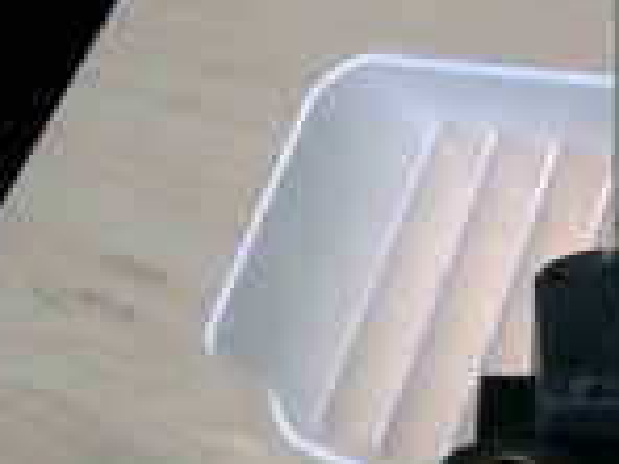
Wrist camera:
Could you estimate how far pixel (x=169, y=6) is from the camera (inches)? Approx. 23.7 in
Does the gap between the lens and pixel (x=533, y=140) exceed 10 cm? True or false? True
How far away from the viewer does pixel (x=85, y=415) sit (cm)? Approx. 50.1 cm
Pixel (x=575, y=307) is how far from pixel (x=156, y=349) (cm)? Approx. 41.2 cm
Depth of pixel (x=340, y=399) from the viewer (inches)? Approx. 13.0 in
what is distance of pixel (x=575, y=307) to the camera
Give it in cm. Approx. 9.3 cm
